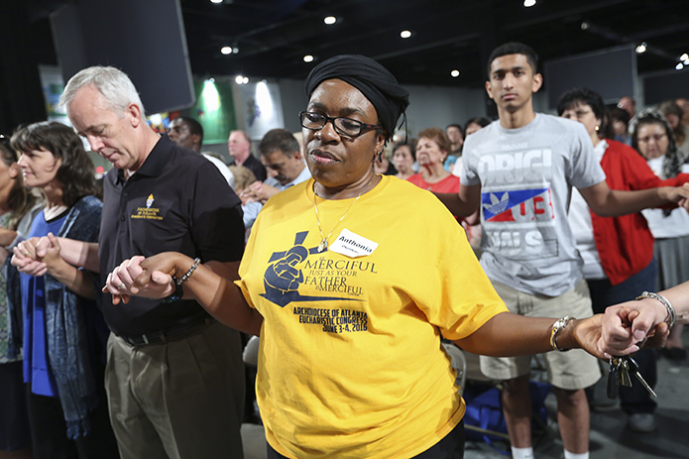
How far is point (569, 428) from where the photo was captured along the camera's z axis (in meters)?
2.15

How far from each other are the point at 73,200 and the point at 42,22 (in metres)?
8.28

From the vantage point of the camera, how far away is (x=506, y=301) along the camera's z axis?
2.16m

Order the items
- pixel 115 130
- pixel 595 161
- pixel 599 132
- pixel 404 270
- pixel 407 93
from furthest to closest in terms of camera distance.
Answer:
pixel 599 132
pixel 595 161
pixel 115 130
pixel 407 93
pixel 404 270

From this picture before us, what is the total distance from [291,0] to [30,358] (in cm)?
855

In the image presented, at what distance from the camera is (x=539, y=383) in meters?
2.97

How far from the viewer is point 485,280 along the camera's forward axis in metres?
1.18

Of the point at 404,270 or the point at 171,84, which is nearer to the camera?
the point at 404,270

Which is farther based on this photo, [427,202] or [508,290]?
[508,290]

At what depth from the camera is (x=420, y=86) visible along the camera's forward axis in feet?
61.9

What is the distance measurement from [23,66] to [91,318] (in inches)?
122

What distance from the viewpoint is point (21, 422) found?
242cm

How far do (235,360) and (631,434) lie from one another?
241 cm

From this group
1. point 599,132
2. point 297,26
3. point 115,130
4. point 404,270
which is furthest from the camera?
point 297,26

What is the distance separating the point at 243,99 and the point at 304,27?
2733 millimetres

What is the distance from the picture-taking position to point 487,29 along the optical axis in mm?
9516

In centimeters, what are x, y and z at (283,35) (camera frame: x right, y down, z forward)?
(-141, -446, 1084)

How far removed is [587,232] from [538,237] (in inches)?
26.1

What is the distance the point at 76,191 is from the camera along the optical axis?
215 centimetres

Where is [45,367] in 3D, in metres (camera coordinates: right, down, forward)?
(-1.37, 0.63, 2.15)

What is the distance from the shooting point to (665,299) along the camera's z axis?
93 centimetres

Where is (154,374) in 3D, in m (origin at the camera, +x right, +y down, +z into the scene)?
(-0.68, 0.52, 1.70)

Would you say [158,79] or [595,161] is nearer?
[595,161]
